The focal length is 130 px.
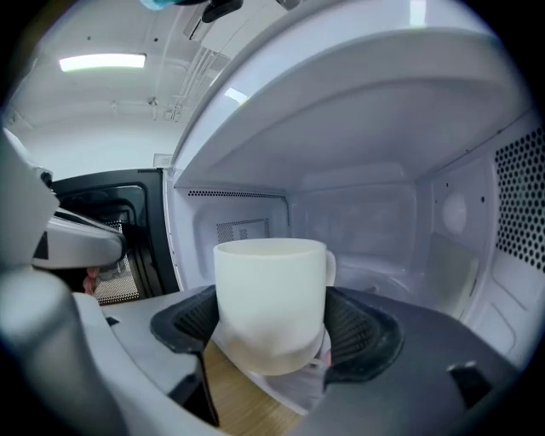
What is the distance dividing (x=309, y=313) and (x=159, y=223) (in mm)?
191

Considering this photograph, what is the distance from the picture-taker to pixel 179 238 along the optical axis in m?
0.149

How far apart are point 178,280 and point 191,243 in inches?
2.28

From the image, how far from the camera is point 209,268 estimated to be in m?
0.194

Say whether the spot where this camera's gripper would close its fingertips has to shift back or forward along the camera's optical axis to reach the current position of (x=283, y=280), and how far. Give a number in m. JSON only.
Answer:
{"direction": "back", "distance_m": 0.051}

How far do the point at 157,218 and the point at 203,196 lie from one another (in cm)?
7.1

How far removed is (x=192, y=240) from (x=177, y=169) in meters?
0.098

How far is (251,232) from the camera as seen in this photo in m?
0.266

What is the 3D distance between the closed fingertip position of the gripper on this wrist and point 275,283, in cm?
5.8

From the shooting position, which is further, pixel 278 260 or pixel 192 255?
pixel 192 255

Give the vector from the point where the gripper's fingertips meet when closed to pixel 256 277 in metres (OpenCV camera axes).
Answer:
(0.000, -0.028, -0.052)

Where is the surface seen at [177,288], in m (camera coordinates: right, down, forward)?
(-0.139, 0.096, 0.151)

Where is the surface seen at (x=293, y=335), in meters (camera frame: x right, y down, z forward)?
(0.011, 0.061, 0.056)

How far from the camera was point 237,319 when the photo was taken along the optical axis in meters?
0.058

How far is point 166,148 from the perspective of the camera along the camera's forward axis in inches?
65.31

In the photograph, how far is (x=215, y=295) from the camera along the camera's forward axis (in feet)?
0.248

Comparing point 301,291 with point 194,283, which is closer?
point 301,291

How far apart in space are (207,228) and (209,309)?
147mm

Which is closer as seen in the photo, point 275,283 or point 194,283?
point 275,283

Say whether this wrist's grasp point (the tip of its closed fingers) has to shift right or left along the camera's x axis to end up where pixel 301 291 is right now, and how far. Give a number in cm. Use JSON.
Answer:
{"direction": "right", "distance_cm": 2.1}

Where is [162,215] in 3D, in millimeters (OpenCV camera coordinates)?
(-145, -9, 139)

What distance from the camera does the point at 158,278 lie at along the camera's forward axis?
0.134 m

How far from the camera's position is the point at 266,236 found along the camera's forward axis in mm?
297

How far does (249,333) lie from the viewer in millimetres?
55

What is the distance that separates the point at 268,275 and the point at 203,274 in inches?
6.87
